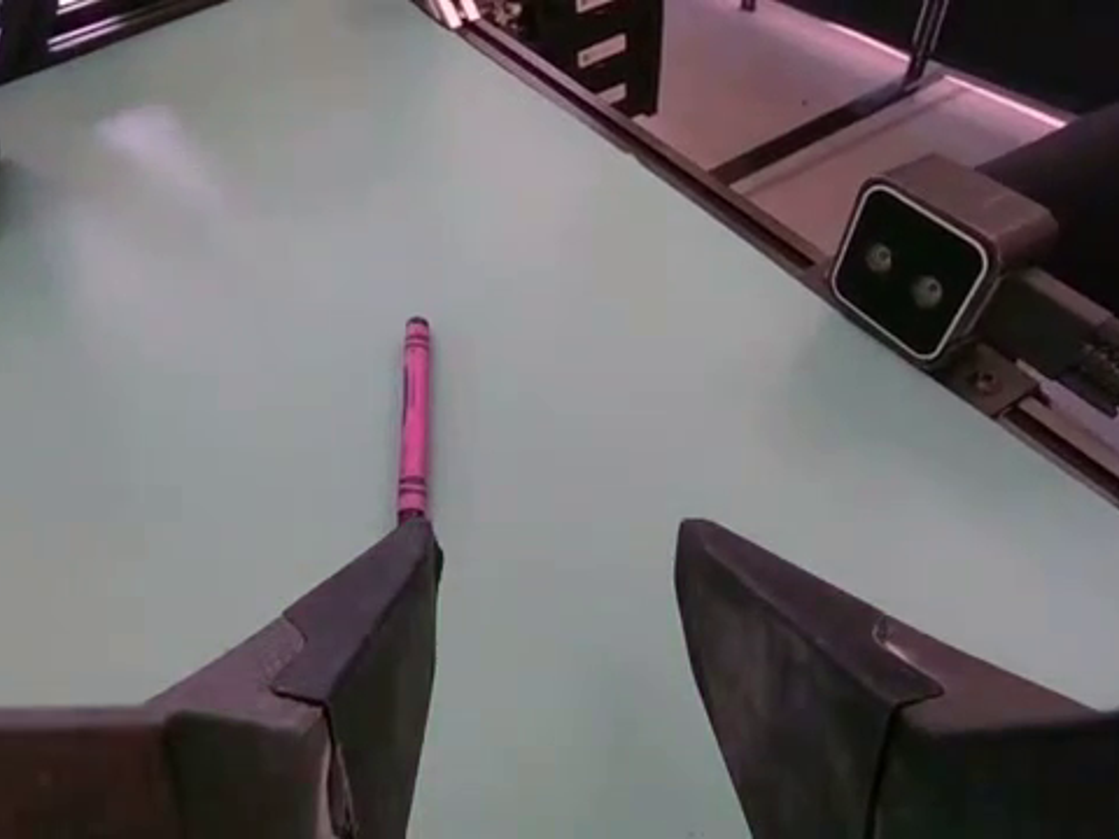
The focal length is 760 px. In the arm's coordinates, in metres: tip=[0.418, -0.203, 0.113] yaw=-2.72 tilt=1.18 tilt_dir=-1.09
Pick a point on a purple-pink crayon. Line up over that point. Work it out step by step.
Purple-pink crayon: at (416, 346)
Spot straight below the gripper: (590, 806)
Offset right in the picture ≈ -0.044 m
Offset up in the picture ≈ 0.141 m
Picture right, in the arm's axes = (cos(yaw), sin(yaw)) = (cos(-2.72), sin(-2.72)) = (-0.912, -0.409)
Picture up, in the arm's axes = (-sin(yaw), cos(yaw)) = (0.409, -0.912)
Move = offset right × picture right + offset up × picture up = -0.044 × (-0.912, -0.409) + 0.141 × (0.409, -0.912) = (0.098, -0.111) m
Goal = tip + move = (0.418, -0.203) + (0.098, -0.111) = (0.516, -0.314) m
Distance to move = √(0.098² + (-0.111)²) = 0.148 m
Lined up before moving (within 0.02 m)? 0.148 ≥ 0.02, so no
